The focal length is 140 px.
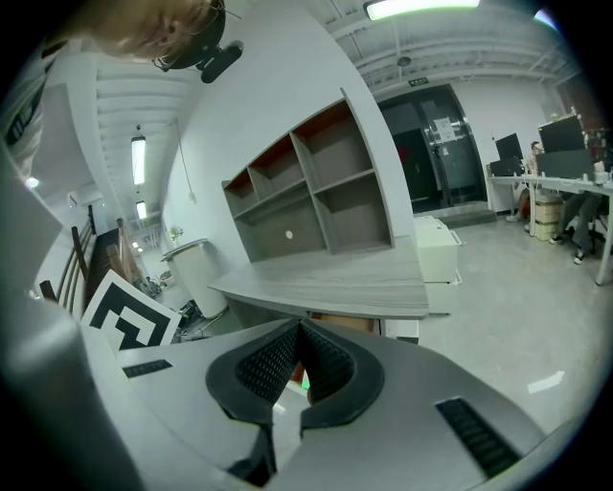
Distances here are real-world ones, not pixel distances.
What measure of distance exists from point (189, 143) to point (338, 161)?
1713 millimetres

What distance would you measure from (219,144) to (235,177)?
480mm

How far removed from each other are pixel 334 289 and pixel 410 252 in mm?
264

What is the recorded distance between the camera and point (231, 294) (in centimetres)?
56.4

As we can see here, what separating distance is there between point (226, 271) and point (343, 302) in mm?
1589

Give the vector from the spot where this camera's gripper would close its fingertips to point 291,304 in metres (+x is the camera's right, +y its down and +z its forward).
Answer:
(-0.026, 0.095, 0.240)

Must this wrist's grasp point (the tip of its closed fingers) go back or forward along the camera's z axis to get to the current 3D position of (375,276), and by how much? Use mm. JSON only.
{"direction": "forward", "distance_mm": 234}

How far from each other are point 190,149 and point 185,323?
187.1 centimetres

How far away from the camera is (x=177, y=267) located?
107.7 centimetres

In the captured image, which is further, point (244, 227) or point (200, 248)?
point (200, 248)

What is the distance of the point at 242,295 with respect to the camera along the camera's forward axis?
0.489 metres

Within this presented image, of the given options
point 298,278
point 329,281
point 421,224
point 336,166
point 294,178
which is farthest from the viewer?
point 421,224

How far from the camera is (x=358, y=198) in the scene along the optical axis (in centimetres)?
58.2

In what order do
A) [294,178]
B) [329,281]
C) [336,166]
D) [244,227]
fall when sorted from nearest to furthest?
[329,281] < [336,166] < [294,178] < [244,227]

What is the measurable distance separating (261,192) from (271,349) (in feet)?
2.570

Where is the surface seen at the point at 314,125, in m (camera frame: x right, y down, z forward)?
(0.040, -0.492, 0.491)

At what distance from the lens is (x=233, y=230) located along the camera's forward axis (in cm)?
115.9

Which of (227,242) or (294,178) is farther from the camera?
(227,242)

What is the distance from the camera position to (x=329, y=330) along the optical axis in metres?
0.082

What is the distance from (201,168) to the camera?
1.134 metres

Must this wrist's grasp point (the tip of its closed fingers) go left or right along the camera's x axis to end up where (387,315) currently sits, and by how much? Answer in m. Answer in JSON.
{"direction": "right", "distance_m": 0.148}

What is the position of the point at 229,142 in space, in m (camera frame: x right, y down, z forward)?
(-0.541, -0.740, 0.840)

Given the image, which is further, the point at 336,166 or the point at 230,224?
the point at 230,224

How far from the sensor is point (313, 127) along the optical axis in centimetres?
50.3

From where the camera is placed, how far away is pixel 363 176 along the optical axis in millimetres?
468

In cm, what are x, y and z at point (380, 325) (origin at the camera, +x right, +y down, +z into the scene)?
(16.8, 17.7, 27.4)

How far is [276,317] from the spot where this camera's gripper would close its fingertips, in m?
1.080
